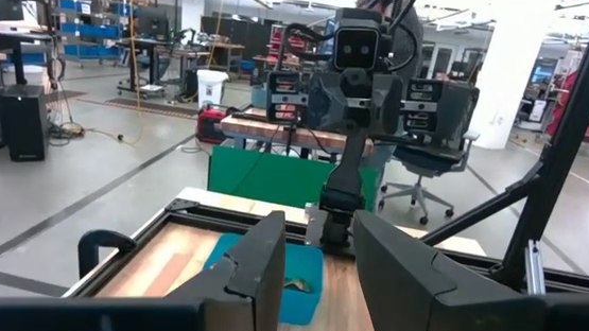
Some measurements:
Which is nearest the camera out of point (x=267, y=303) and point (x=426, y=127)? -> point (x=267, y=303)
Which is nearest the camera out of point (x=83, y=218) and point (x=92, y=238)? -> point (x=92, y=238)
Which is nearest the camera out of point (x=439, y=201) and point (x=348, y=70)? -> point (x=348, y=70)
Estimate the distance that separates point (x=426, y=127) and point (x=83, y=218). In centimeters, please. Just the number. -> 260
